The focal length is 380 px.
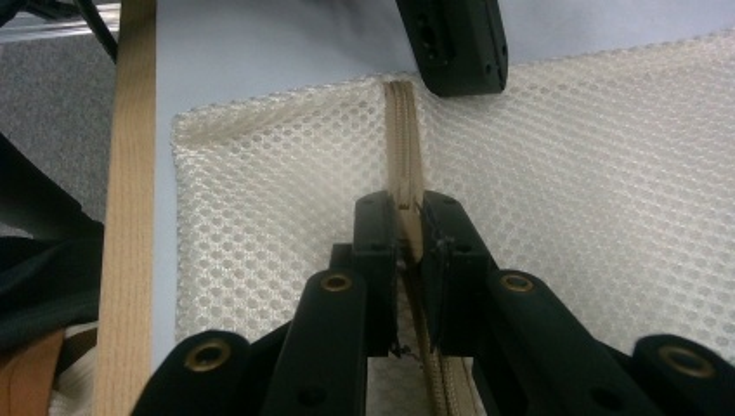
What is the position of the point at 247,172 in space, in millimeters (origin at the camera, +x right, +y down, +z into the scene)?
(-39, -11, 121)

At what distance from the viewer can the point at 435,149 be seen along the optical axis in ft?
0.381

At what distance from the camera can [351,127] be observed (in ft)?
0.381

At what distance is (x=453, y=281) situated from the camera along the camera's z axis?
0.072m

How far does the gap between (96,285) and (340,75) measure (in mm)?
186

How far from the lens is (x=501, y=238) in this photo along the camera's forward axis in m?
0.106

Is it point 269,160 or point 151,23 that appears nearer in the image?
point 269,160

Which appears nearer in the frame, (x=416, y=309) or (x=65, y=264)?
(x=416, y=309)

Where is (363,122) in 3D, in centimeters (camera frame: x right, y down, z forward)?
(-0.1, -2.7, 11.8)

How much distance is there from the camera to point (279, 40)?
151 millimetres

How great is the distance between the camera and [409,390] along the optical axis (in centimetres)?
8.7

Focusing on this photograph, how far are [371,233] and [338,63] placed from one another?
9.1 cm

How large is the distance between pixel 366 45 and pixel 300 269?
3.86 inches

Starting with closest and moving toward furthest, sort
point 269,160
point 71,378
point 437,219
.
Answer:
1. point 437,219
2. point 269,160
3. point 71,378

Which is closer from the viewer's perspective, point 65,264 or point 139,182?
point 139,182

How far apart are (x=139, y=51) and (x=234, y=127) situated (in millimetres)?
82

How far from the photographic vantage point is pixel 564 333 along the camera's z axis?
57 mm

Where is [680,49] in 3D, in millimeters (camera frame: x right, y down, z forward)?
(116, -59, 138)

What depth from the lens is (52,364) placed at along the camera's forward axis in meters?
0.165

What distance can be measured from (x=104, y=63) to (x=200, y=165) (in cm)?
102.6

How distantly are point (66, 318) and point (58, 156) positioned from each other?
0.822m

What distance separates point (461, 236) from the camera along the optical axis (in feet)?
0.249

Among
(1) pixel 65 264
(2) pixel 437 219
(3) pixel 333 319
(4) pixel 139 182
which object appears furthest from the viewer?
(1) pixel 65 264
